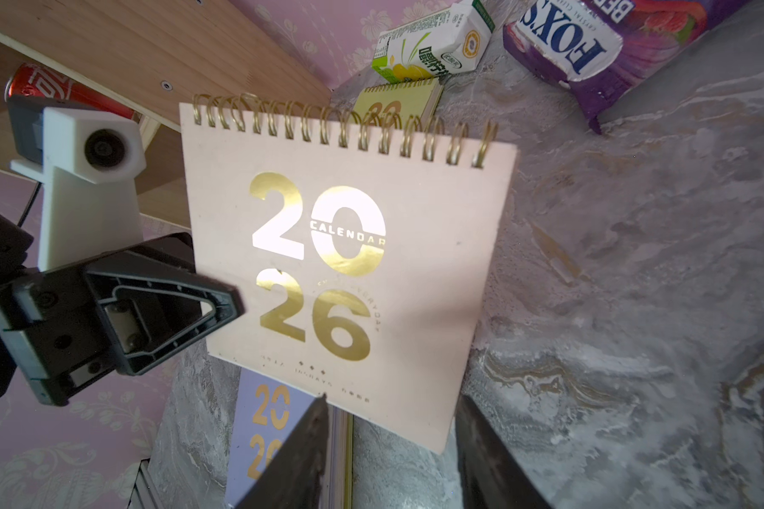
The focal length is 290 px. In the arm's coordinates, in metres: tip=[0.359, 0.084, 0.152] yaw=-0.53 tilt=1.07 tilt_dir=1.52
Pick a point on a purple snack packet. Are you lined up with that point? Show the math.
Purple snack packet: pixel (592, 46)
Where the gripper would land if lowered vertically: (522, 402)
Gap right in the image ≈ 0.097 m
Gap up in the image ≈ 0.211 m
Image right, in the arm's axes = (cos(yaw), sin(yaw)) = (cos(-0.53), sin(-0.53)) = (0.863, -0.506)
Image up, in the arm's axes = (-sin(yaw), cos(yaw)) = (0.506, 0.863)
Move = gap right × image right + gap up × image up = 0.097 × (0.863, -0.506) + 0.211 × (0.506, 0.863) = (0.190, 0.133) m
Goal = tip + move = (0.359, 0.084) + (0.190, 0.133) = (0.549, 0.217) m
Length of the move = √(0.190² + 0.133²) = 0.232 m
Lined up (within 0.02 m)? 0.232 ≥ 0.02, so no
